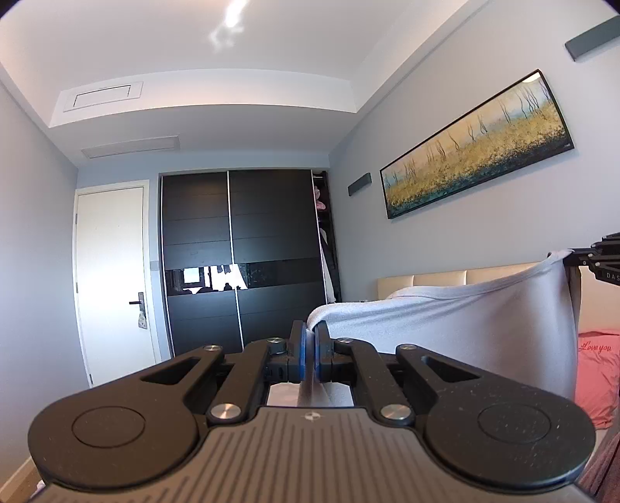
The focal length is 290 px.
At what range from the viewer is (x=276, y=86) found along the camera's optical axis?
2.015 metres

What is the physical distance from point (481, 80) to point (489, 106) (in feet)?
0.561

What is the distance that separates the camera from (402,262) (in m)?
2.023

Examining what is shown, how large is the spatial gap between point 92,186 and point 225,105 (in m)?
1.637

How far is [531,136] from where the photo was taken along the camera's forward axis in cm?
92.2

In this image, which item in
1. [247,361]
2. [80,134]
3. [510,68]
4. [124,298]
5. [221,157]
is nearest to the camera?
[247,361]

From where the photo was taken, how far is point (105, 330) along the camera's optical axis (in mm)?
2152

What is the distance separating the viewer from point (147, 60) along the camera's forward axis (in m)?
1.497

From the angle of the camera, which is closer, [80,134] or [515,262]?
[515,262]

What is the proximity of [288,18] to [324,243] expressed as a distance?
2181 millimetres

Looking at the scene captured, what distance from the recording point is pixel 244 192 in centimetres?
278.2

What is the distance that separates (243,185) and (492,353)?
2834 millimetres

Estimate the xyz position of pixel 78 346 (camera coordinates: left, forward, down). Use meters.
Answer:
(2.194, 1.960, 0.831)

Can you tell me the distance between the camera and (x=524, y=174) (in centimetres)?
102.1

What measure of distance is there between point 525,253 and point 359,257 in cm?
165.7

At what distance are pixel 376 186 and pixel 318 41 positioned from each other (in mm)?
1257

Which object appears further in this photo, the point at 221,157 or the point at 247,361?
the point at 221,157

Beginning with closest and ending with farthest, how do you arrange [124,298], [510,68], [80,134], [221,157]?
[510,68] → [80,134] → [124,298] → [221,157]

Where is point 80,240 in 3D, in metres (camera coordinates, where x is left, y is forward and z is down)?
(2.251, 2.141, -0.178)

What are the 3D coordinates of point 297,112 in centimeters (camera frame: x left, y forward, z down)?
(11.8, 216.6, -120.0)

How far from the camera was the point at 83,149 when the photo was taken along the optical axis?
1872mm

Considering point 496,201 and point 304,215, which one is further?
point 304,215

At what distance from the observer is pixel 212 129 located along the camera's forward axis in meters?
2.221
